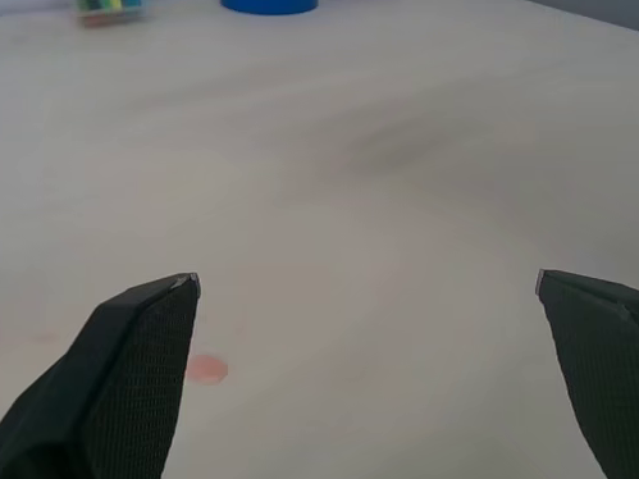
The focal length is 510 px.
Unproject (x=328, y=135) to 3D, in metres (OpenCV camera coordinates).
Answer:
(0.007, -0.071, 0.344)

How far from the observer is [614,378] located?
0.247ft

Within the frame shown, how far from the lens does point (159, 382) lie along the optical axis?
80mm

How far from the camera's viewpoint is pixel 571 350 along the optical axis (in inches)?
3.50

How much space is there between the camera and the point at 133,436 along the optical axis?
7.0 cm

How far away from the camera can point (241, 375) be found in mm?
184

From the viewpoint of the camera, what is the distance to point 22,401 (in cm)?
6.3

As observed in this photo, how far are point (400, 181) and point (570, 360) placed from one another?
21.6cm

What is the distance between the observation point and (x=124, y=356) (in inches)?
2.69

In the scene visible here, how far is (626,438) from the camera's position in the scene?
72 millimetres

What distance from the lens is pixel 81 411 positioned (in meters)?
0.059

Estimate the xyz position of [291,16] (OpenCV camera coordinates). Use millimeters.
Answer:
(-31, -253, 572)

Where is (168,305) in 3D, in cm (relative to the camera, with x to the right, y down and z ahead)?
(-2.6, 1.1, 8.6)
